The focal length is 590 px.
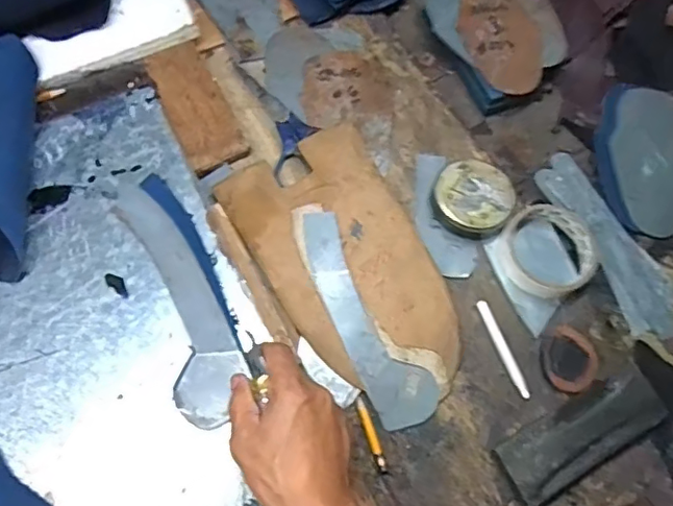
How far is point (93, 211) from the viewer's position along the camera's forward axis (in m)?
0.53

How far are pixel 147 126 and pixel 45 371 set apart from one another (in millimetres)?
240

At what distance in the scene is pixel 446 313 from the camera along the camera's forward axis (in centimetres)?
53.5

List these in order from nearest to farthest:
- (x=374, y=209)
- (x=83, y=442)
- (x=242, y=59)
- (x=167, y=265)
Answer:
(x=83, y=442) → (x=167, y=265) → (x=374, y=209) → (x=242, y=59)

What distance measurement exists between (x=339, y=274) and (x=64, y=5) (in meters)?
0.36

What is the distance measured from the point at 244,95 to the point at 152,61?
0.10 metres

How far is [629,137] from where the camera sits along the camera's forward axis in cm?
62.7

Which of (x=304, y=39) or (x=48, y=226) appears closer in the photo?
(x=48, y=226)

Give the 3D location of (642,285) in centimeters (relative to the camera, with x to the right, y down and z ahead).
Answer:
(29.9, 3.1, 59.4)

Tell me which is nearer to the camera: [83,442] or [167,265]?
[83,442]

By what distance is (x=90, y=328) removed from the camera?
0.49 meters

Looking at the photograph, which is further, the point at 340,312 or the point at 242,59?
the point at 242,59

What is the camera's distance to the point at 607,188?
61.9 centimetres

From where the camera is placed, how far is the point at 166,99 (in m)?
0.57

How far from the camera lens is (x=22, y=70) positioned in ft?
1.77

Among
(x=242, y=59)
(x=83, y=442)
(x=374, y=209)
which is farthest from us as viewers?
(x=242, y=59)

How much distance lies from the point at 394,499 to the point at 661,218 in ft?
1.28

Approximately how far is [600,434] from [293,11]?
0.52m

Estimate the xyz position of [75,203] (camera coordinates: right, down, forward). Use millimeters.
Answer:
(-237, -44, 527)

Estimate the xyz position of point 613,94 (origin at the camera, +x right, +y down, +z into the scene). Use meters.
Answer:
(0.291, -0.167, 0.632)

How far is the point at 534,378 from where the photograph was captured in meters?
0.53

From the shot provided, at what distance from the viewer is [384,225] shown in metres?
0.56

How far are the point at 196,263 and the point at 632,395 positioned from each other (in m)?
0.39
